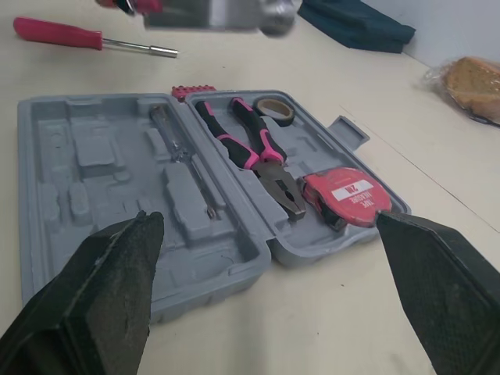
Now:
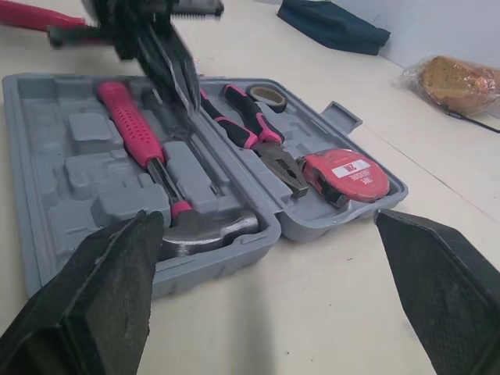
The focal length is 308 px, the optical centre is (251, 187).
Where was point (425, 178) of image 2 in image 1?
[436, 194]
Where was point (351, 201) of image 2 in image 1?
[348, 225]
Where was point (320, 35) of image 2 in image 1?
[340, 34]
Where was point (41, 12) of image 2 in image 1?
[60, 28]
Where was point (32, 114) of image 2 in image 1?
[45, 136]
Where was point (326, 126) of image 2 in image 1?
[333, 141]
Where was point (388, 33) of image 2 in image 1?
[413, 30]
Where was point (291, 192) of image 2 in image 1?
[286, 216]
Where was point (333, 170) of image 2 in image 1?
[332, 192]
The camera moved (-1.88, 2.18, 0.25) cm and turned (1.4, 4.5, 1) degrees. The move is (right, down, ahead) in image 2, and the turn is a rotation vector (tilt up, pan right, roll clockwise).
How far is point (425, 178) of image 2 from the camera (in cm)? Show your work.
In image 1: (436, 194)
Lens distortion: small
Without the rotation = (436, 194) rotated by (-1.4, -4.5, -1) degrees = (405, 198)
Parallax in x = 405 - 425 = -20 px
Pixels from centre = 405 - 251 = 154 px
Depth = (focal length × move right - pixels from centre × move ahead) / parallax = (308 × (-1.88) - 154 × 0.25) / (-20) = (-579.04 - 38.5) / (-20) = -617.54 / (-20) = 30.9 cm
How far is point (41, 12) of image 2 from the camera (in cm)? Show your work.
In image 1: (60, 28)
Lens distortion: small
Without the rotation = (60, 28) rotated by (-1.4, -4.5, -1) degrees = (25, 33)
Parallax in y = 33 - 12 = 21 px
Pixels from centre = 33 - 187 = -154 px
Depth = (focal length × move down - pixels from centre × move ahead) / parallax = (308 × 2.18 - (-154) × 0.25) / 21 = (671.44 - (-38.5)) / 21 = 709.94 / 21 = 33.8 cm
